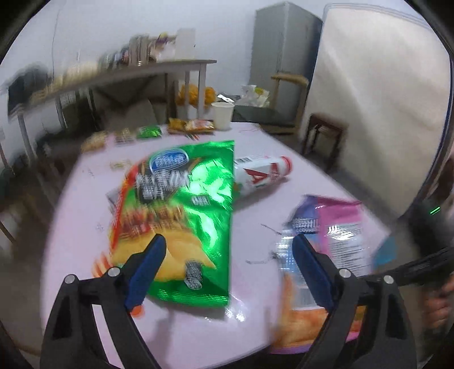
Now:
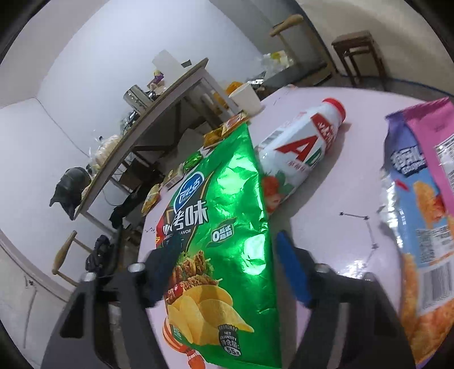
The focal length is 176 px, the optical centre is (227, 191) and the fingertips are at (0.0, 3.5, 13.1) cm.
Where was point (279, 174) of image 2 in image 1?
[239, 184]
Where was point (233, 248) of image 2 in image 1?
[207, 212]
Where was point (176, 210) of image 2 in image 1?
[152, 167]
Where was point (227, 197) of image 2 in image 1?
[208, 181]
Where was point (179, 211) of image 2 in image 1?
[162, 171]
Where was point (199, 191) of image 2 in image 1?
[186, 166]
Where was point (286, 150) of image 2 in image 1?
[249, 172]
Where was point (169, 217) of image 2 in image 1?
[144, 170]
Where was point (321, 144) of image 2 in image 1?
[267, 181]
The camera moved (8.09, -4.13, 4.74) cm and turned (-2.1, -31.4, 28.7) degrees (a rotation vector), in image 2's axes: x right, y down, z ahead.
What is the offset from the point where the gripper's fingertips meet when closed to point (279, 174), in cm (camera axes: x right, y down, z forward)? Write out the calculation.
Match in image 1: (239, 184)
Lens distortion: small
Without the rotation = (239, 184) rotated by (2.1, 31.4, -28.7) degrees = (338, 142)
Disparity in x = 338 - 279 = 59 px
Pixels from centre = 338 - 227 = 111 px
Depth = (focal length * move right - pixels from centre * move ahead) / disparity = (176 * 8.09 - 111 * 4.74) / 59 = (1423.84 - 526.14) / 59 = 897.7 / 59 = 15.2 cm
Right of the camera: about 4.7 cm
Down from the camera: about -1.5 cm
Offset = (right, down, depth) - fingertips = (4.7, -1.5, 15.2) - (0.0, 3.5, 13.1) = (4.7, -5.0, 2.1) cm
Would closing now pinch that exact spot? no
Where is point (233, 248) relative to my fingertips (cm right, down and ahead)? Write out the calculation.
Match in image 1: (207, 212)
Lens distortion: small
Without the rotation = (207, 212) rotated by (2.1, 31.4, -28.7) degrees = (317, 189)
Disparity in x = 317 - 233 = 84 px
Pixels from centre = 317 - 227 = 90 px
Depth = (focal length * move right - pixels from centre * move ahead) / disparity = (176 * 8.09 - 90 * 4.74) / 84 = (1423.84 - 426.6) / 84 = 997.24 / 84 = 11.9 cm
Right of the camera = (x - centre x) * depth / focal length = (233 - 227) * 11.9 / 176 = 0.4 cm
Down from the camera = (y - centre y) * depth / focal length = (248 - 191) * 11.9 / 176 = 3.9 cm
Offset = (right, down, depth) - fingertips = (0.4, 3.9, 11.9) - (0.0, 3.5, 13.1) = (0.4, 0.4, -1.2) cm
Would closing now pinch that exact spot? yes
